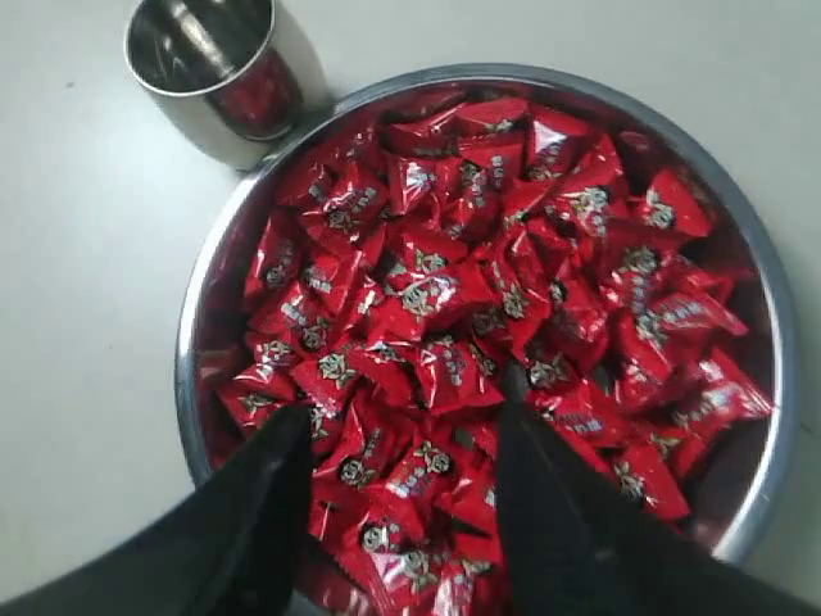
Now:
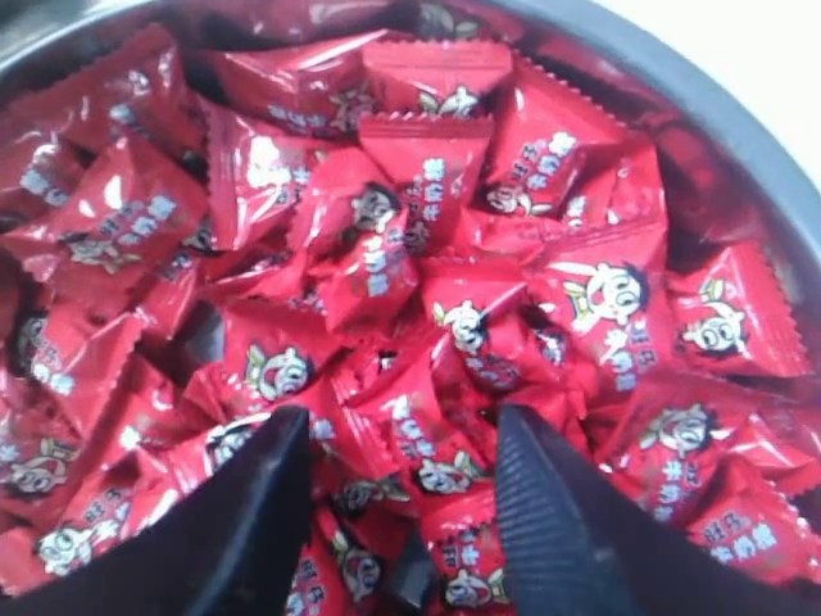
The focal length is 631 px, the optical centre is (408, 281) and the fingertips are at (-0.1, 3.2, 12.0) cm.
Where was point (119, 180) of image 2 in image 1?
[352, 181]
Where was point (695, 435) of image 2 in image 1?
[650, 266]
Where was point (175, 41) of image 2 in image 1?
[371, 123]
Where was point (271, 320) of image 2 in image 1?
[425, 238]
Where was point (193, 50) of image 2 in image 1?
[379, 126]
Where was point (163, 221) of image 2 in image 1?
[371, 199]
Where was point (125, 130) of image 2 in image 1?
[353, 160]
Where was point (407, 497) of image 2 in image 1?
[505, 325]
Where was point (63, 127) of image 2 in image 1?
[327, 163]
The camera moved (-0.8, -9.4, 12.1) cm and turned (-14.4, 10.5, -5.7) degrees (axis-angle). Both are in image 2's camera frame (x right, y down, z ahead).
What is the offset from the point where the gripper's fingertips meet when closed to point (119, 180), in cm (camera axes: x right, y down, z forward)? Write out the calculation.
Same point in image 1: (352, 181)
Lens distortion: small
Without the rotation = (352, 181) rotated by (14.4, -10.5, 5.7) degrees = (242, -11)
Shift in y = -11 - 180 = -191 px
Pixels from centre = -11 - 281 = -292 px
Depth = (focal length * move down - pixels from centre * move ahead) / shift = (631 * (-9.4) - (-292) * 12.1) / (-191) = (-5931.4 - (-3533.2)) / (-191) = -2398.2 / (-191) = 12.6 cm
Right of the camera = (x - centre x) * depth / focal length = (119 - 408) * 12.6 / 631 = -5.8 cm
Down from the camera = (y - centre y) * depth / focal length = (180 - 281) * 12.6 / 631 = -2.0 cm
From the fingertips = (right, down, depth) - fingertips = (-5.8, -2.0, 12.6) - (-0.1, 3.2, 12.0) = (-5.7, -5.2, 0.6) cm
Between the fingers? no
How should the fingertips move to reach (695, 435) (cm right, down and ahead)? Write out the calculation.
Same point in image 1: (650, 266)
Lens distortion: small
Without the rotation = (650, 266) rotated by (14.4, -10.5, 5.7) degrees = (538, 126)
Shift in y = 126 - 435 = -309 px
Pixels from centre = 126 - 281 = -155 px
Depth = (focal length * move down - pixels from centre * move ahead) / shift = (631 * (-9.4) - (-155) * 12.1) / (-309) = (-5931.4 - (-1875.5)) / (-309) = -4055.9 / (-309) = 13.1 cm
Right of the camera = (x - centre x) * depth / focal length = (695 - 408) * 13.1 / 631 = 6.0 cm
Down from the camera = (y - centre y) * depth / focal length = (435 - 281) * 13.1 / 631 = 3.2 cm
From the fingertips = (right, down, depth) - fingertips = (6.0, 3.2, 13.1) - (-0.1, 3.2, 12.0) = (6.1, 0.0, 1.1) cm
Between the fingers? no
